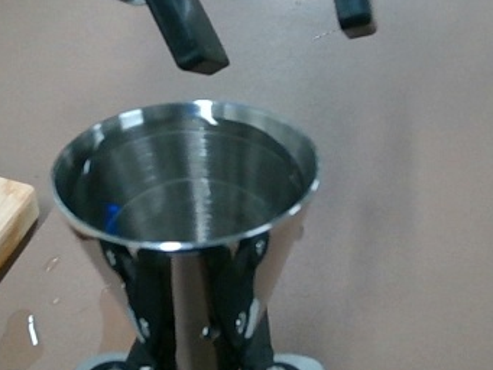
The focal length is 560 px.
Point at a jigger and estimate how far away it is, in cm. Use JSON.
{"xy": [185, 197], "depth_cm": 12.0}
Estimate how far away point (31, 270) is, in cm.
23.8
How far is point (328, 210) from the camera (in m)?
0.286
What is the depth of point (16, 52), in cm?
36.7
